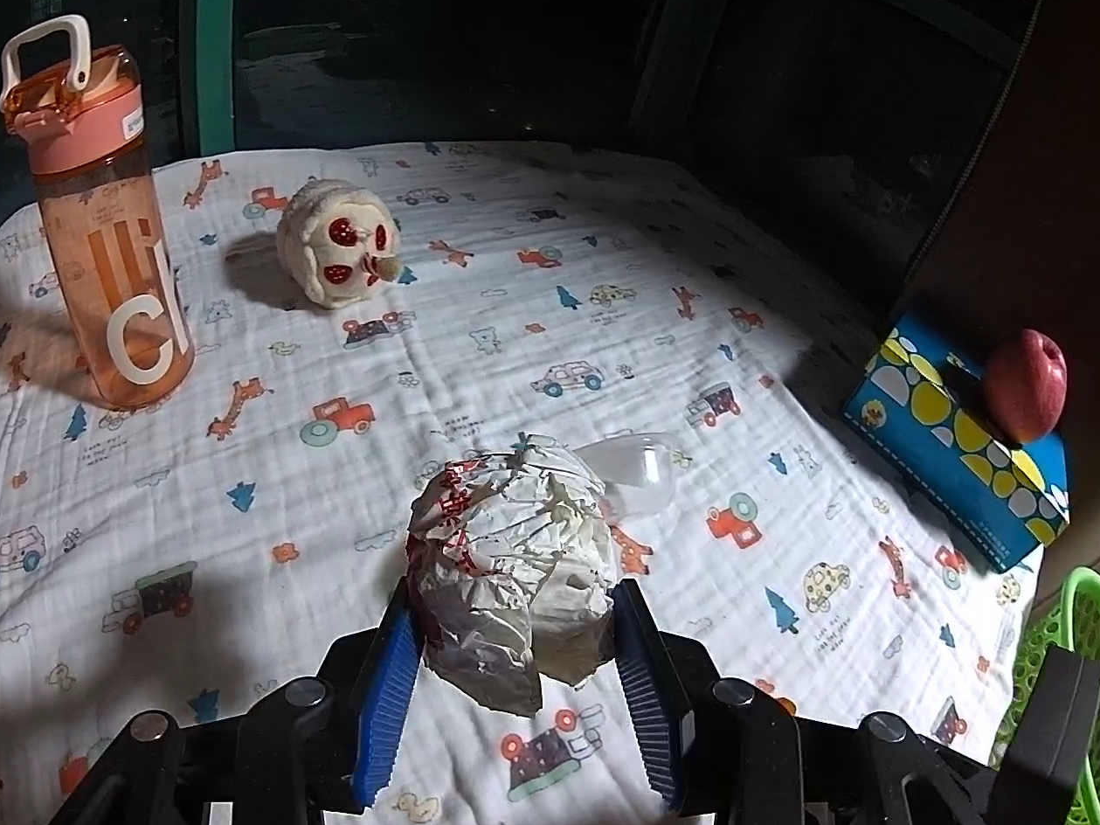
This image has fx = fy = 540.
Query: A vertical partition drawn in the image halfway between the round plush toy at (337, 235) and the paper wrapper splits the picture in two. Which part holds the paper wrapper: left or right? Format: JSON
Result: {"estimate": "right"}
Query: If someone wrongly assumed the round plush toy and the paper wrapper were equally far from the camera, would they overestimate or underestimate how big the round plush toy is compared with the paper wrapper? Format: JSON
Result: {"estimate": "underestimate"}
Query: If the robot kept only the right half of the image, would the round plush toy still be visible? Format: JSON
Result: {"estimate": "no"}
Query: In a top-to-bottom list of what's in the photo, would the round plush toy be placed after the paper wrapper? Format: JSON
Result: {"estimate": "no"}
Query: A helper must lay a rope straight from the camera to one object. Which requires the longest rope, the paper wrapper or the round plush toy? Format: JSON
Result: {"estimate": "the round plush toy"}
